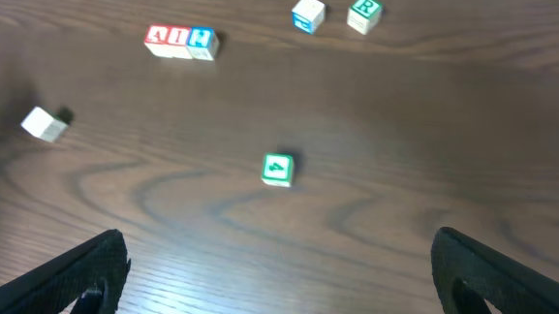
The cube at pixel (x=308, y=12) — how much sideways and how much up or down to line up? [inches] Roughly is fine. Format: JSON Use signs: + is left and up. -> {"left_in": -2, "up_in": 2}
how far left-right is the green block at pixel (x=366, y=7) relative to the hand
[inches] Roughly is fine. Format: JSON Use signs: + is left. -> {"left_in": -4}
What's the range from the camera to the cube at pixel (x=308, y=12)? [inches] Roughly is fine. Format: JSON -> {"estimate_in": 16}
